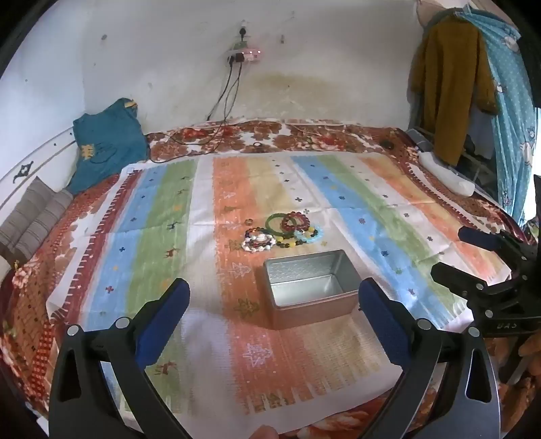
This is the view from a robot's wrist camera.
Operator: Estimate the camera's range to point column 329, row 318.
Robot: 30.3 centimeters or so.
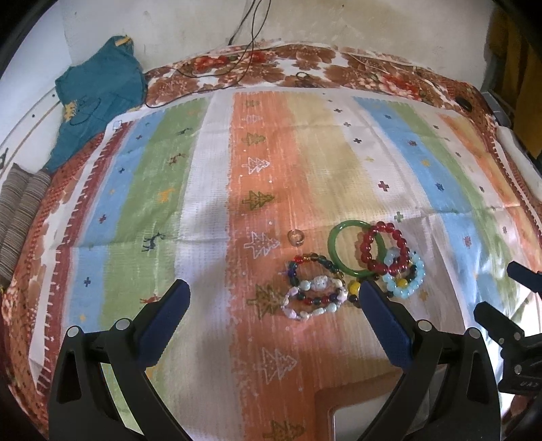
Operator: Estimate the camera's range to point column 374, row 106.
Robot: 44.1 centimeters or so.
